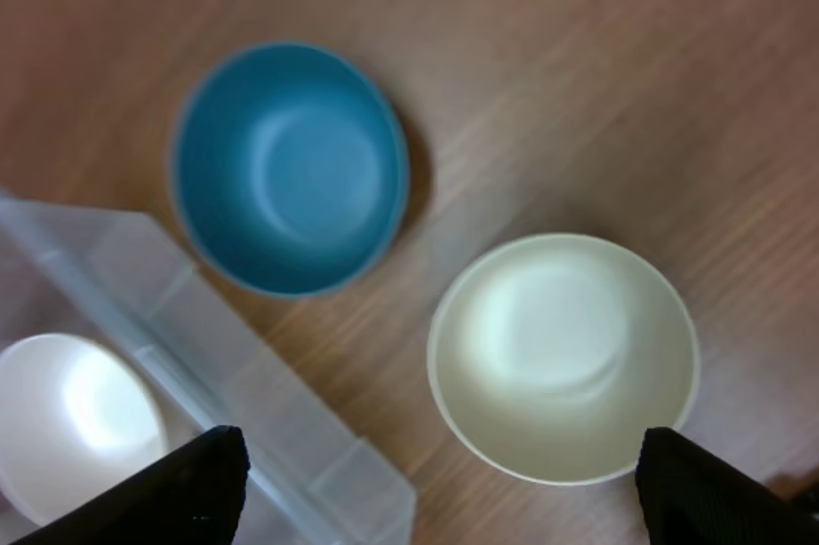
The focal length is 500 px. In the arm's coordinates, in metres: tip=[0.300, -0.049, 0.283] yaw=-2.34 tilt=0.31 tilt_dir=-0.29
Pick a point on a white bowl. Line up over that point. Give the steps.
White bowl: at (563, 340)
Where the gripper would land: (490, 264)
Gap right in the image: about 0.056 m
Gap up in the image: about -0.059 m
Image right, in the arm's axes = (cos(yaw), sin(yaw)) = (cos(-2.34), sin(-2.34)) = (-0.696, -0.718)
Image up, in the arm's axes = (-sin(yaw), cos(yaw)) = (0.718, -0.696)
Move = gap right * image right + gap up * image up = 0.056 * (-0.696, -0.718) + (-0.059) * (0.718, -0.696) = (-0.081, 0.001) m
Target = tip + move = (0.300, -0.049) + (-0.081, 0.001) = (0.219, -0.048) m
Distance to move = sqrt((-0.081)^2 + 0.001^2) = 0.081 m
Lined up before moving (within 0.02 m)? 0.081 >= 0.02, so no
